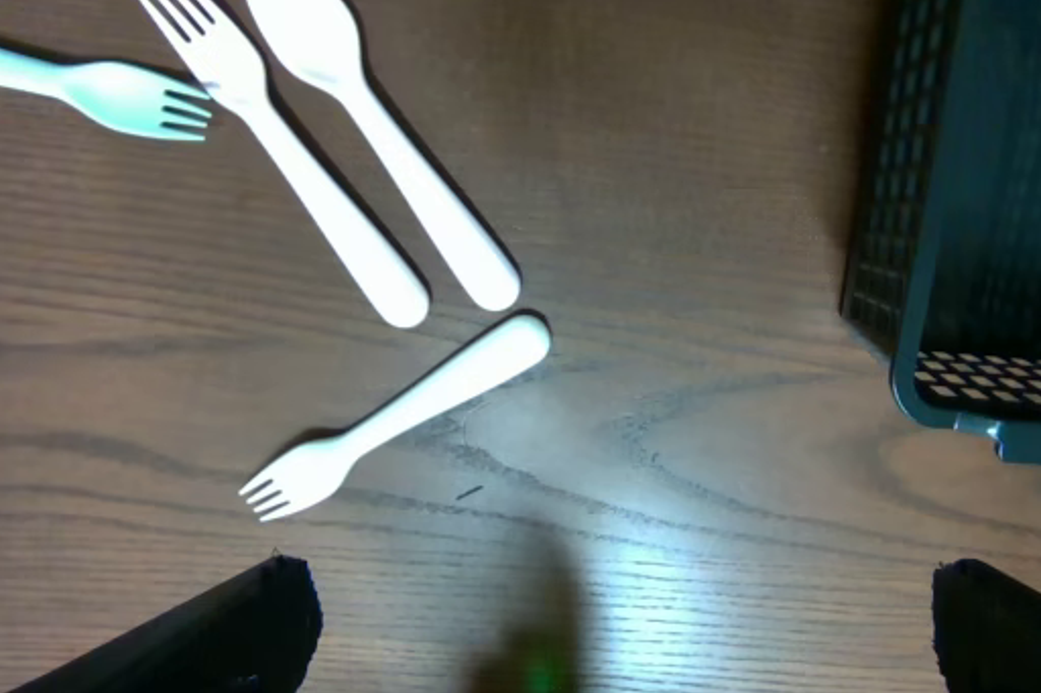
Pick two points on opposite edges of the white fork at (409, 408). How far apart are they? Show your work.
Physical size ≈ 16.0 cm
Endpoints: (254, 508), (543, 323)
Size in the image = √((543 - 254)² + (508 - 323)²) = 343 px
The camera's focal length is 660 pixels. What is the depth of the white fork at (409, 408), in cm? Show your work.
Distance from the camera = focal length × physical size / size in the image = 660 × 16.0 / 343 = 30.8 cm
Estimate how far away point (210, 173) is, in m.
0.27
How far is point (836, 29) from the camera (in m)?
0.27
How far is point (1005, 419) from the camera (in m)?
0.21
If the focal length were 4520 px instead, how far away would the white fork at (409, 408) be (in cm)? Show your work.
Distance from the camera = focal length × physical size / size in the image = 4520 × 16.0 / 343 = 210.8 cm
